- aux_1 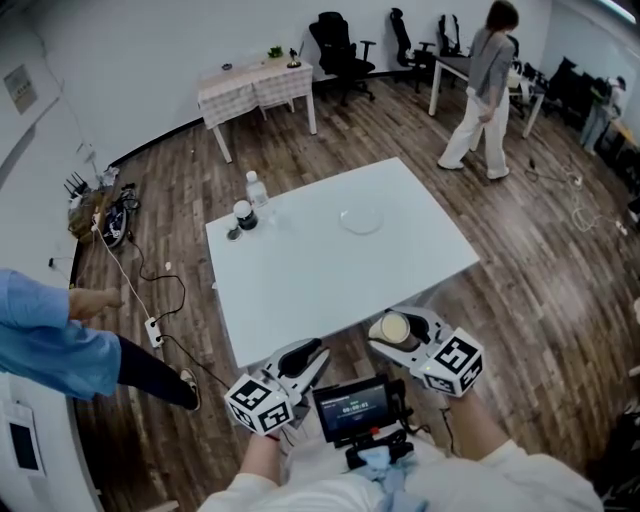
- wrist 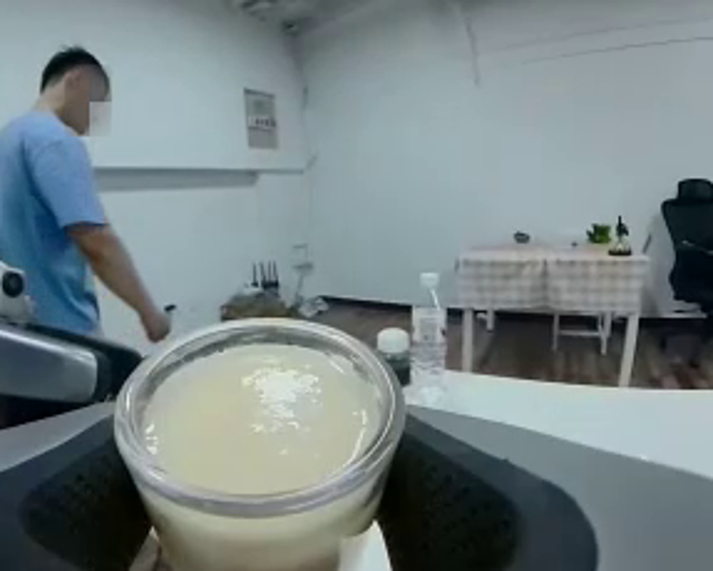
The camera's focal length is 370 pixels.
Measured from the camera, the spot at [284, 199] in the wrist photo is 3.58 m away.
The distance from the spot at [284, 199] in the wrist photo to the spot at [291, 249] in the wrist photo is 0.52 m.
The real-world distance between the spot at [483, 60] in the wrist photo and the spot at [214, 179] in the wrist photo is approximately 2.51 m.
